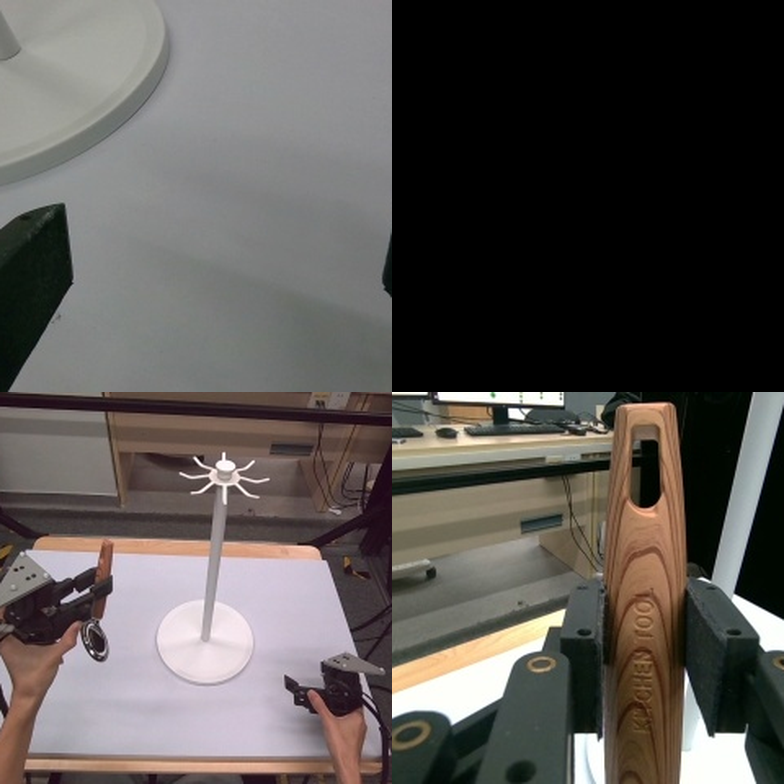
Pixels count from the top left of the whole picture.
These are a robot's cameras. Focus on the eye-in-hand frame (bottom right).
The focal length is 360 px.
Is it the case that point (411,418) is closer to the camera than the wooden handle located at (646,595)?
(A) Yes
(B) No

B

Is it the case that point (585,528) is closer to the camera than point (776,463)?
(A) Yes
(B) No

B

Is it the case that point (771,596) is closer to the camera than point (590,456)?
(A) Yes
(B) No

A

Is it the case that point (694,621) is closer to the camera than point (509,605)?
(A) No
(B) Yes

B

